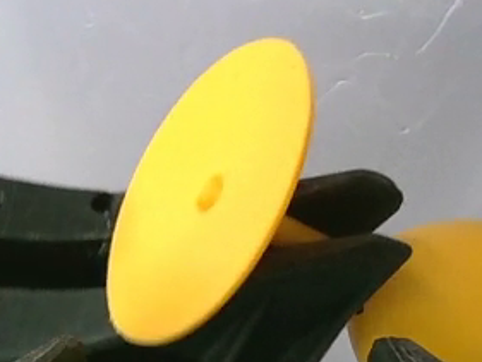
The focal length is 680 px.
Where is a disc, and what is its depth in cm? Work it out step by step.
Pixel: (218, 172)
Edges: (135, 341), (285, 42)
Size in pixels = sqrt((285 - 135)^2 + (341 - 42)^2) = 335 px
Real size ≈ 7.3 cm
Distance = focal length * real size / size in pixels = 680 * 7.3 / 335 = 14.8 cm
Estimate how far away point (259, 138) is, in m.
0.14
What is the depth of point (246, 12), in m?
0.53
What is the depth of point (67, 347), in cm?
13.3
